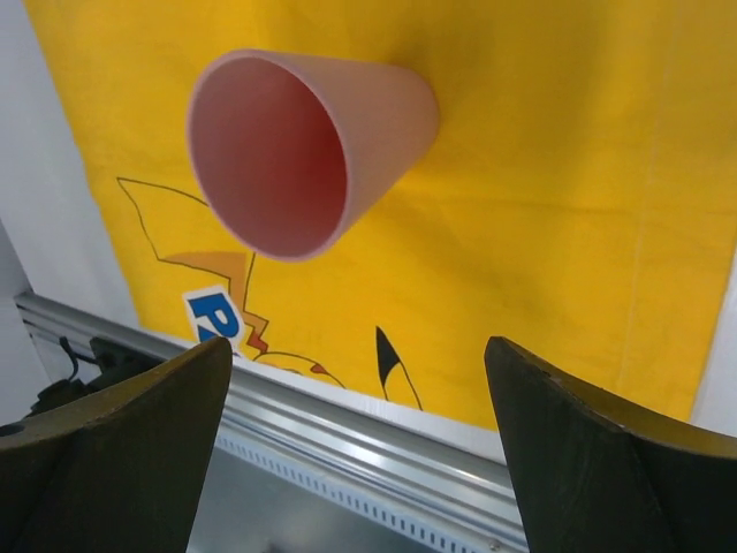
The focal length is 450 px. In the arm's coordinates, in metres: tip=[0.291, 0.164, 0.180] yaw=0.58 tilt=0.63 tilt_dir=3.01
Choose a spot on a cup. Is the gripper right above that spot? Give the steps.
Cup: at (301, 138)
Spot straight below the gripper: (488, 206)
Gap right in the image ≈ -0.088 m
Gap up in the image ≈ 0.042 m
Image right, in the arm's axes = (cos(yaw), sin(yaw)) = (cos(0.58), sin(0.58)) = (0.836, 0.548)
Image up, in the arm's axes = (-sin(yaw), cos(yaw)) = (-0.548, 0.836)
Move = gap right · image right + gap up · image up = -0.088 · (0.836, 0.548) + 0.042 · (-0.548, 0.836) = (-0.097, -0.013) m
Goal = tip + move = (0.291, 0.164) + (-0.097, -0.013) = (0.194, 0.151) m
Distance to move = √((-0.097)² + (-0.013)²) = 0.098 m
Lined up (within 0.02 m)? 0.098 ≥ 0.02, so no
